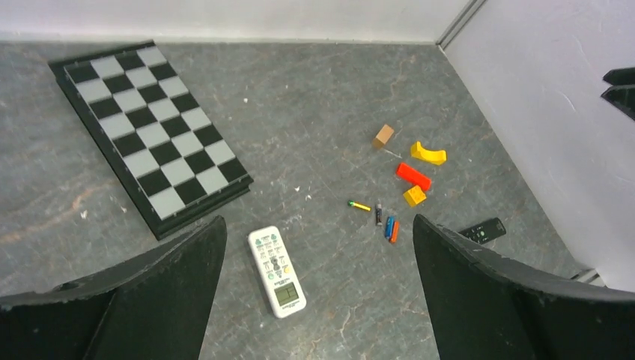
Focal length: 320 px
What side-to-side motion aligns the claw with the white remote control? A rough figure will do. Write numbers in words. Left by five centimetres.
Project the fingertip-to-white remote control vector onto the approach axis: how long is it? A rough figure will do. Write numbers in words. Nine centimetres.
